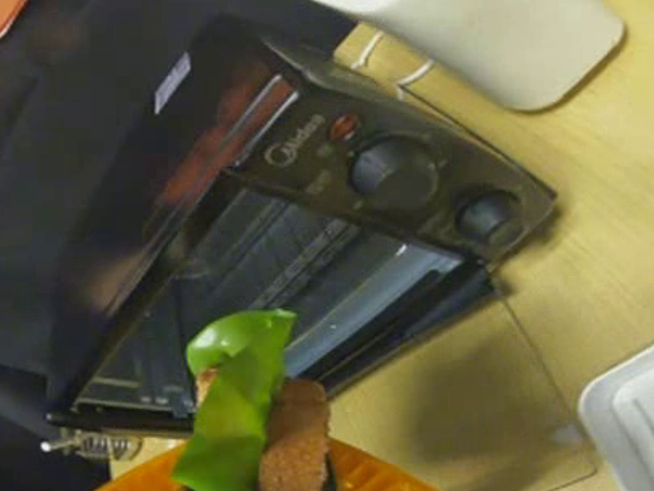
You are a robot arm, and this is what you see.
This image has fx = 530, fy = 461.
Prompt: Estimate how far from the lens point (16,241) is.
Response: Roughly 84 cm.

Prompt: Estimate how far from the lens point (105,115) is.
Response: Roughly 72 cm.

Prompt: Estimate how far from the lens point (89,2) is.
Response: Roughly 58 cm.

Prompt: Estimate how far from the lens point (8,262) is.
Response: Roughly 87 cm.

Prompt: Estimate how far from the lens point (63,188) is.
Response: Roughly 79 cm.

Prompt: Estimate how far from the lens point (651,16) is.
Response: Roughly 22 cm.

